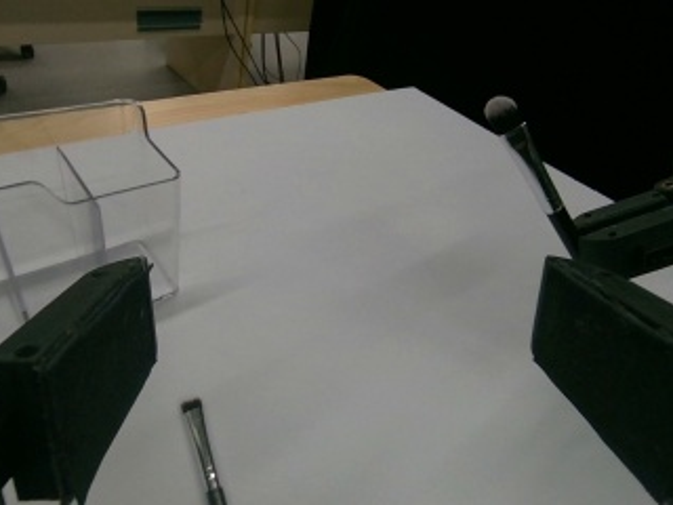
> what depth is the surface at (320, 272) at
12.6in
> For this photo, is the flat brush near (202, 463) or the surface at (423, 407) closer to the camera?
The flat brush near (202, 463)
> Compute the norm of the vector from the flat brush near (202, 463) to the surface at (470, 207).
12.8in
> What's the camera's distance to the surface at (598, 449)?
10.4in
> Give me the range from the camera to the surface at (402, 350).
11.2in
